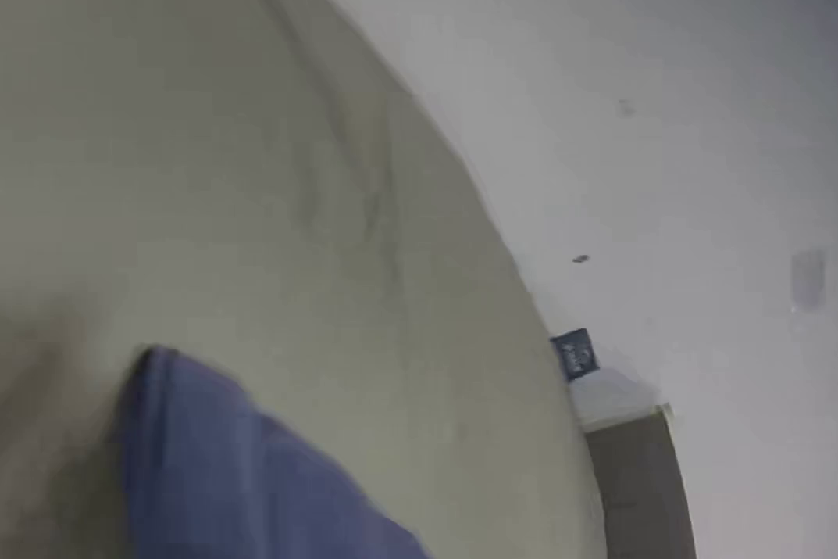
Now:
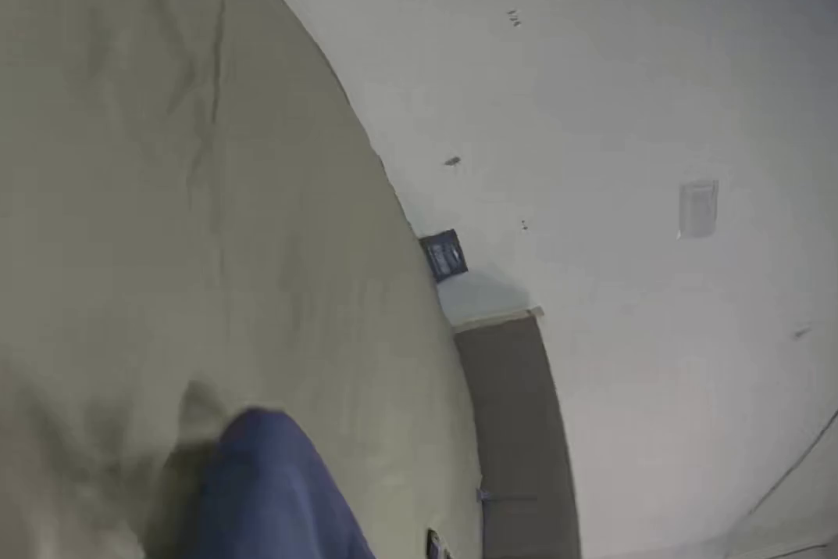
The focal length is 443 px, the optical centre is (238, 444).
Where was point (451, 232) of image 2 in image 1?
[582, 331]
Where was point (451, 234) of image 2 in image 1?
[582, 333]
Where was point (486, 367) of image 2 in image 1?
[616, 468]
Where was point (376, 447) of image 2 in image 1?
[521, 550]
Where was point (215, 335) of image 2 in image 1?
[410, 449]
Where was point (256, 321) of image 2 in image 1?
[437, 435]
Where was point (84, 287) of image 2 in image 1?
[326, 407]
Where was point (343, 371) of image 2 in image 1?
[498, 479]
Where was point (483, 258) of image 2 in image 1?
[613, 355]
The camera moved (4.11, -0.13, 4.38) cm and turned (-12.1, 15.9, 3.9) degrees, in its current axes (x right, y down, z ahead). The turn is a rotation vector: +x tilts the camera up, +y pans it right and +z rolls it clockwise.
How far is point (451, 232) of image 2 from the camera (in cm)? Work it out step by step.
Same point in image 1: (582, 331)
Lens distortion: too large to triangulate
Depth by eye ~ 112.0 cm
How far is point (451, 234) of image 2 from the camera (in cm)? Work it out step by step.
Same point in image 1: (582, 333)
Lens distortion: too large to triangulate
Depth by eye ~ 112.8 cm
